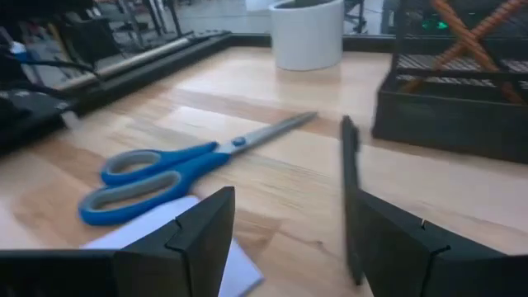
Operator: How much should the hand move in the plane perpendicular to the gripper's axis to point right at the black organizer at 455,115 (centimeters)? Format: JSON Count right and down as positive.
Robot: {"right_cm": 11.2, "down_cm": -1.7}
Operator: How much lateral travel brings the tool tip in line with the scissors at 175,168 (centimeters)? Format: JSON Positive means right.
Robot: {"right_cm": -7.5}
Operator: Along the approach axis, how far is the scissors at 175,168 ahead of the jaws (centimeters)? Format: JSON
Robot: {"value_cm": 7.9}
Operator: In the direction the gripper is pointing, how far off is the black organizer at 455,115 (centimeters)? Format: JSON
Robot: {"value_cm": 7.2}
